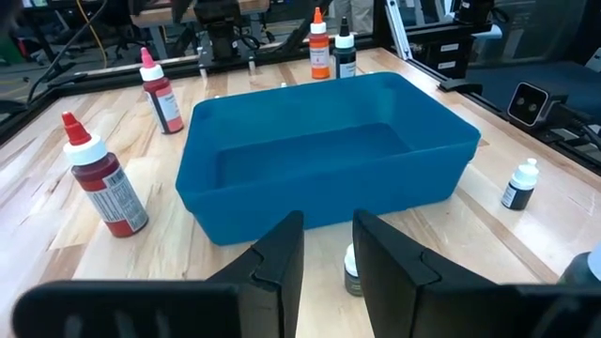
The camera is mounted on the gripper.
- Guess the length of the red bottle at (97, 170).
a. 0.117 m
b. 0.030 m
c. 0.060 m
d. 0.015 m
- a. 0.117 m
